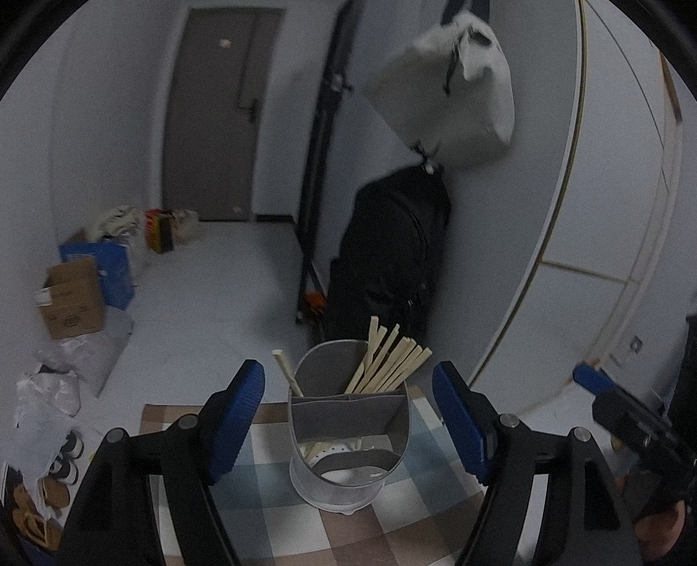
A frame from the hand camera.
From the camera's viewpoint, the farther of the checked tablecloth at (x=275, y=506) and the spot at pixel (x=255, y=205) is the spot at pixel (x=255, y=205).
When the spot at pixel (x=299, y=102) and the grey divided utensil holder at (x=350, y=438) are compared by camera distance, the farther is the spot at pixel (x=299, y=102).
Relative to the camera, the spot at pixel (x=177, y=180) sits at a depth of 190.2 centimetres.
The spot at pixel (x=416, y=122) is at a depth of 34.5 centimetres.
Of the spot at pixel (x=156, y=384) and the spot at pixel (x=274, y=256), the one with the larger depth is the spot at pixel (x=274, y=256).
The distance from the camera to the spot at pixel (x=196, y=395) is 74.4 centimetres.
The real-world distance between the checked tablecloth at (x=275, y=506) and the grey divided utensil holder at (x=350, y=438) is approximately 12.4 centimetres.
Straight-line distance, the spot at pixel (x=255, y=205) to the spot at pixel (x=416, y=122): 214.5 centimetres.
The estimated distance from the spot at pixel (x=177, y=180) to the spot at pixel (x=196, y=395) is 193.7 centimetres.
